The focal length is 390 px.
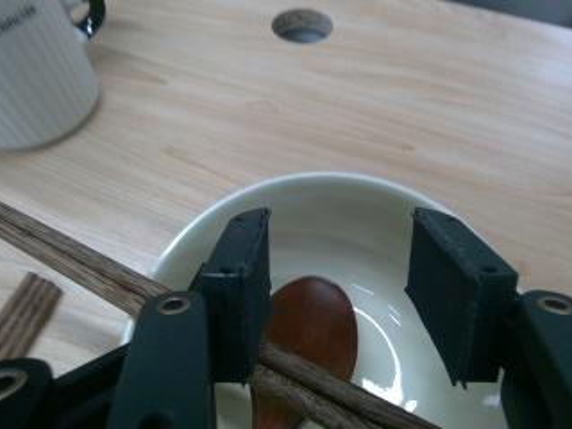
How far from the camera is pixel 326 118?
0.26 meters

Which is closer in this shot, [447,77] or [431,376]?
[431,376]

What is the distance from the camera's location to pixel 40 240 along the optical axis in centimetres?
12.5

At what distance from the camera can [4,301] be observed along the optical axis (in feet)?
0.64

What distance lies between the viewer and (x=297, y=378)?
0.258 ft

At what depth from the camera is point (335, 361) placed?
146 millimetres

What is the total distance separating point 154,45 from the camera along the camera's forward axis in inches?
11.85

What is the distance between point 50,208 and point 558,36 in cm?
38.7

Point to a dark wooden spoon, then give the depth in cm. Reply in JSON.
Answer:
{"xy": [310, 326], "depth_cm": 15.4}

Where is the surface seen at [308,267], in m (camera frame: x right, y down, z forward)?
(0.010, 0.023, 0.170)

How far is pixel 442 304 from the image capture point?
83mm

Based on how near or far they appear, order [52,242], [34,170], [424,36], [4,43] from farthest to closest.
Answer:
[424,36] → [34,170] → [4,43] → [52,242]

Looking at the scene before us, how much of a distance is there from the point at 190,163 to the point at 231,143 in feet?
0.09

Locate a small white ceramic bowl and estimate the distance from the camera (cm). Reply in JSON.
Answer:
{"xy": [351, 215], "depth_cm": 15.1}

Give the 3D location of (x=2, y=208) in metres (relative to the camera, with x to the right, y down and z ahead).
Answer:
(-0.095, -0.002, 0.135)

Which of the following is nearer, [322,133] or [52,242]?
[52,242]

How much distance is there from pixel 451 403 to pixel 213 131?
0.20 metres

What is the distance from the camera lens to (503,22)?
0.31 m

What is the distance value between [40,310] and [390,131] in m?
0.22
